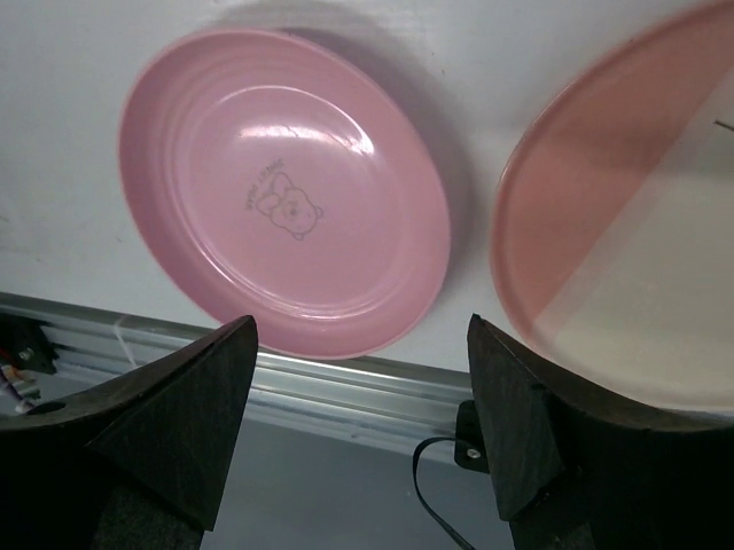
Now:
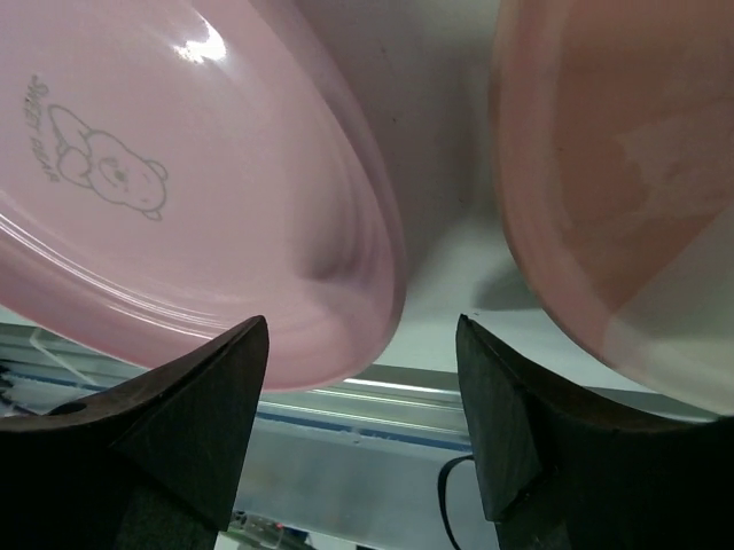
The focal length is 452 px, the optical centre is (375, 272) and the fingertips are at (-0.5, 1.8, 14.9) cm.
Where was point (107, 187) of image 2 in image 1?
[280, 217]
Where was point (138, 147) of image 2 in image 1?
[314, 198]
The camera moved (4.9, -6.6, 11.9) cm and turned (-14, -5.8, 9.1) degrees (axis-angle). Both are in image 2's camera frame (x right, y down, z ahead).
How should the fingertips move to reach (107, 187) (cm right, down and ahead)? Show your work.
In image 1: (280, 217)
Lens distortion: small
With the camera's turn undone = (280, 217) rotated by (14, 5.8, -9.1) degrees = (306, 115)
Parallax in x = 306 - 107 = 199 px
Pixels from centre = 306 - 375 = -69 px
Depth = (focal length × move right - pixels from centre × move ahead) / parallax = (452 × 4.9 - (-69) × 11.9) / 199 = (2214.8 - (-821.1)) / 199 = 3035.9 / 199 = 15.3 cm
Right of the camera = (x - centre x) × depth / focal length = (107 - 375) × 15.3 / 452 = -9.1 cm
Down from the camera = (y - centre y) × depth / focal length = (187 - 272) × 15.3 / 452 = -2.9 cm
From the fingertips = (right, down, depth) - fingertips = (-9.1, -2.9, 15.3) - (-0.5, 1.8, 14.9) = (-8.6, -4.7, 0.4) cm
Between the fingers? no
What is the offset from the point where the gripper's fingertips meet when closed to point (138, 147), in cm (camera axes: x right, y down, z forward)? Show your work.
In image 1: (314, 198)
Lens distortion: small
With the camera's turn undone = (314, 198) rotated by (14, 5.8, -9.1) degrees = (337, 87)
Parallax in x = 337 - 138 = 199 px
Pixels from centre = 337 - 375 = -38 px
Depth = (focal length × move right - pixels from centre × move ahead) / parallax = (452 × 4.9 - (-38) × 11.9) / 199 = (2214.8 - (-452.2)) / 199 = 2667 / 199 = 13.4 cm
Right of the camera = (x - centre x) × depth / focal length = (138 - 375) × 13.4 / 452 = -7.0 cm
Down from the camera = (y - centre y) × depth / focal length = (147 - 272) × 13.4 / 452 = -3.7 cm
From the fingertips = (right, down, depth) - fingertips = (-7.0, -3.7, 13.4) - (-0.5, 1.8, 14.9) = (-6.5, -5.5, -1.5) cm
Between the fingers? no
